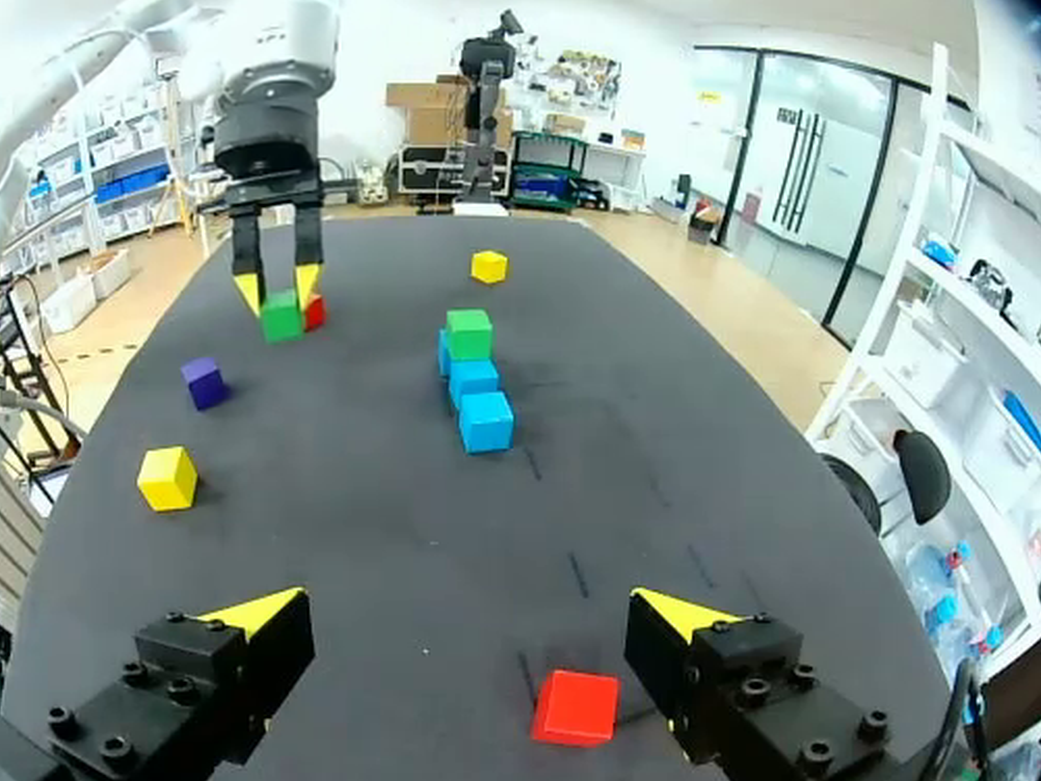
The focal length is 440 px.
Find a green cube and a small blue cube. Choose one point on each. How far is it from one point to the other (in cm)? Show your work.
Green cube: at (468, 327), depth ≈ 31.7 cm
Small blue cube: at (483, 416), depth ≈ 29.1 cm
Offset across the image ≈ 6.9 cm
Depth offset = 31.7 − 29.1 = 2.6 cm
Straight-line distance = √(offset across the image² + depth offset²) = √(6.9² + 2.6²) = 7.4 cm
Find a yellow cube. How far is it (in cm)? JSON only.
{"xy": [169, 476], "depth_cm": 22.1}
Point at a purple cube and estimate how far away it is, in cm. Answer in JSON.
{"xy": [202, 372], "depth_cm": 29.8}
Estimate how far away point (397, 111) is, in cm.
308.2
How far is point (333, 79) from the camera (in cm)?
25.2
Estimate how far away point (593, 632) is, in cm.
21.6
